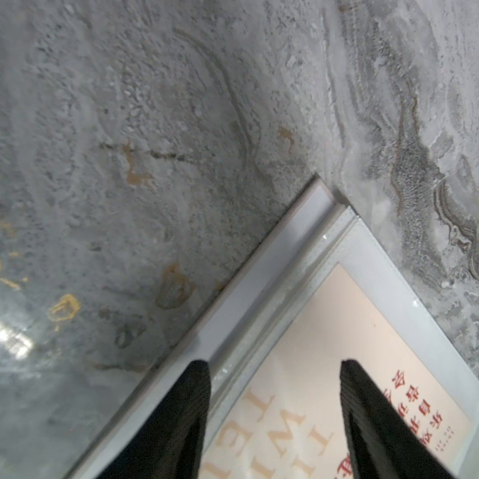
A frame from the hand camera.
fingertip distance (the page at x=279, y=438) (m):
0.039
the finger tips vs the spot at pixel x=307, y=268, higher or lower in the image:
lower
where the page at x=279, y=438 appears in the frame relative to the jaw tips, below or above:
below
